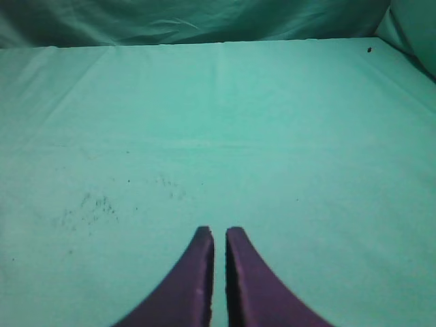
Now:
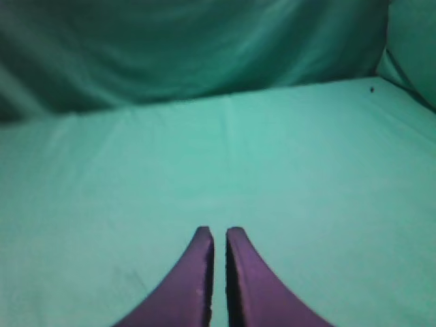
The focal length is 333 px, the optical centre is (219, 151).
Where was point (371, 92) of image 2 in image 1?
[368, 52]
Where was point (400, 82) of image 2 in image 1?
[399, 44]
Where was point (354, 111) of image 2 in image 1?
[350, 69]
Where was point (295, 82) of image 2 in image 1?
[291, 36]
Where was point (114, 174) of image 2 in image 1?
[95, 112]
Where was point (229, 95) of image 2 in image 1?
[222, 42]
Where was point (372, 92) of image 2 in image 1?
[369, 52]
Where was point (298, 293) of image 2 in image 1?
[278, 237]
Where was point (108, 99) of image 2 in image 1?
[92, 35]
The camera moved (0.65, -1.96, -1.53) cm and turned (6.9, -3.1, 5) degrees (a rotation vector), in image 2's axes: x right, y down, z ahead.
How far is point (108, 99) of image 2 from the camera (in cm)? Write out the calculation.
Match in image 1: (92, 35)
Lens distortion: small
Corrected for the turn = (92, 35) rotated by (-6.9, 3.1, -5) degrees = (108, 90)
Parallax in y = 90 - 99 = -9 px, too small to triangulate
Depth by eye ≈ 79.6 cm
